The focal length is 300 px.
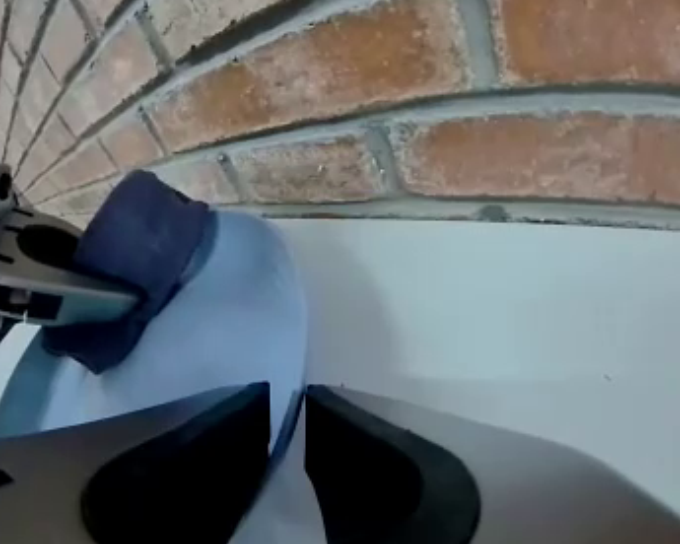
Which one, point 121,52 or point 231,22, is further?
point 121,52

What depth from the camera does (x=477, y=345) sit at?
134 mm

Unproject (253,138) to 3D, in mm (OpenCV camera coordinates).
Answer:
(-56, -89, 180)

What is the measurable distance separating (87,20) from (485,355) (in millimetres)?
338

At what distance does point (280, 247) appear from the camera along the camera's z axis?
0.502ft

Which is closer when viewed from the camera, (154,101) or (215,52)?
(215,52)

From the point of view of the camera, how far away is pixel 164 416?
71mm

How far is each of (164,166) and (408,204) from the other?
0.224m

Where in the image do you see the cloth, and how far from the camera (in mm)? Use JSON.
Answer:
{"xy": [125, 249], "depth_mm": 158}

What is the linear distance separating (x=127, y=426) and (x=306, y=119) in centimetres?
16.4

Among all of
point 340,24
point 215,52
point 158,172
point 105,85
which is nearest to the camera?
point 340,24

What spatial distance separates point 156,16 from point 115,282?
0.175 m

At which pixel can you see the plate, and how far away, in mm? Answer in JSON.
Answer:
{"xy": [198, 353], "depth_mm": 158}

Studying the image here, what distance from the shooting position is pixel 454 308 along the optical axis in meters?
0.148

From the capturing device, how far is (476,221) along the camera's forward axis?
16.8 cm

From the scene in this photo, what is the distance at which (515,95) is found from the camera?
11.0 centimetres

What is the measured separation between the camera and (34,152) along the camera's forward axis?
354mm

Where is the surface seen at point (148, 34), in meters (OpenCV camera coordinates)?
(-0.119, -0.154, 0.131)

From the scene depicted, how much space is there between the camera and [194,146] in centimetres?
20.4
